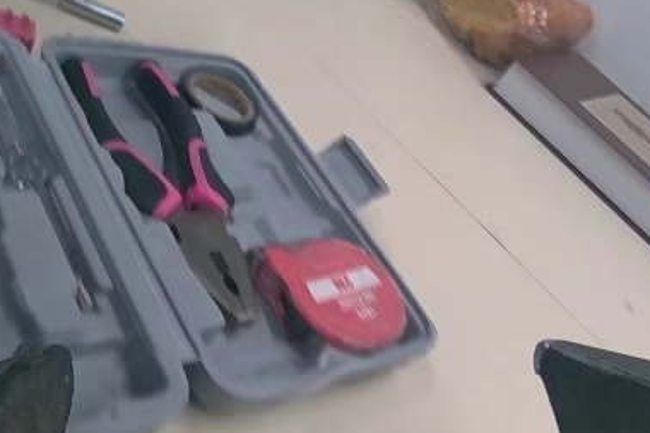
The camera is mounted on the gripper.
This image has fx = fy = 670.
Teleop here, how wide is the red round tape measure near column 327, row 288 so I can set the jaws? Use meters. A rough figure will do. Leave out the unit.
0.06
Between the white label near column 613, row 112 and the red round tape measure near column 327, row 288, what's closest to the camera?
red round tape measure
